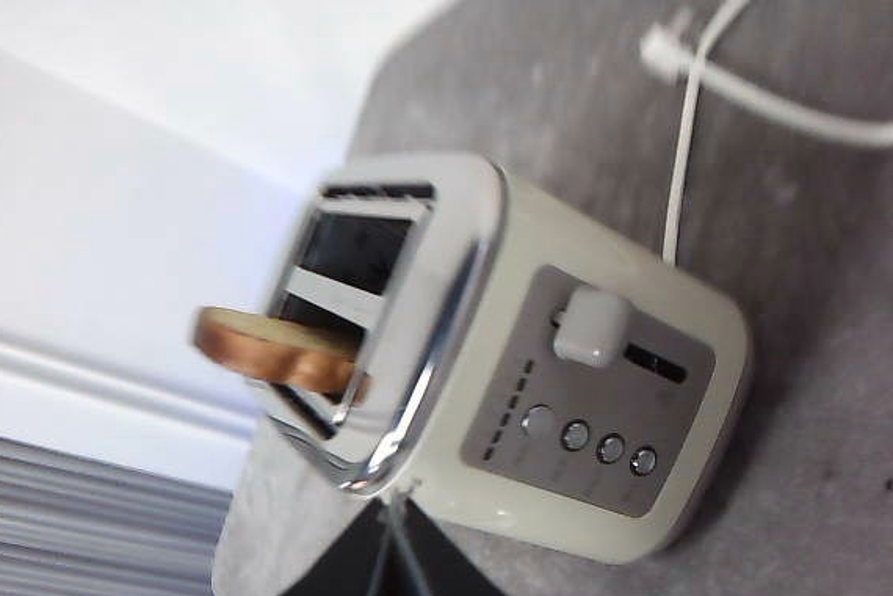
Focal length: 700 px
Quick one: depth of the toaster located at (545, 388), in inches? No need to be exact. 11 in
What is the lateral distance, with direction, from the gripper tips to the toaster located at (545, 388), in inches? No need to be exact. 2 in right
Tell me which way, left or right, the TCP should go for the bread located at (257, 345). left
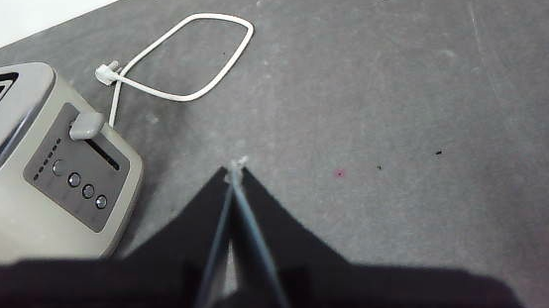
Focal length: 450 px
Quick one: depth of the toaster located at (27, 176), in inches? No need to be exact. 15 in
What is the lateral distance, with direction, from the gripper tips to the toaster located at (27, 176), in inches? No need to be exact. 7 in left
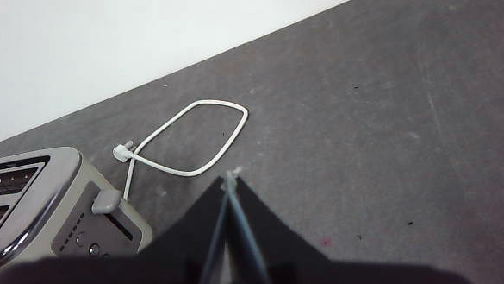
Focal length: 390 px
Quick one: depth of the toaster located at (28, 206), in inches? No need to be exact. 15 in
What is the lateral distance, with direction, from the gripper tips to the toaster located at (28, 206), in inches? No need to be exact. 8 in left
